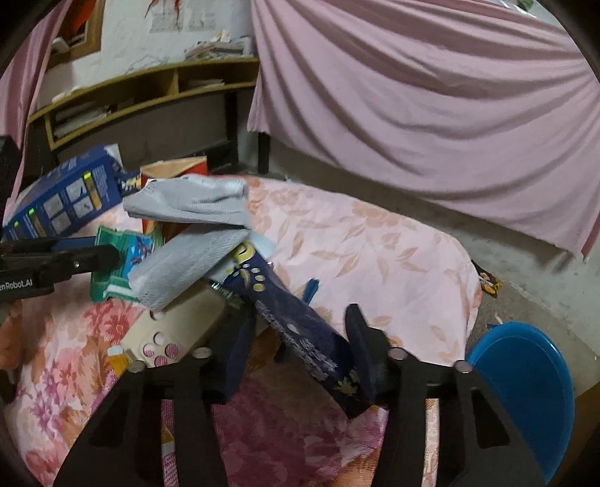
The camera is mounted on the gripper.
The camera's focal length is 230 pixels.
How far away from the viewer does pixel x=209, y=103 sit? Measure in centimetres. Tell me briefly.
Looks like 109 cm.
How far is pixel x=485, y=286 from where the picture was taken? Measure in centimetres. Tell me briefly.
Estimated at 79 cm.
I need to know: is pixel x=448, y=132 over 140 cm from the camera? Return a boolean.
False
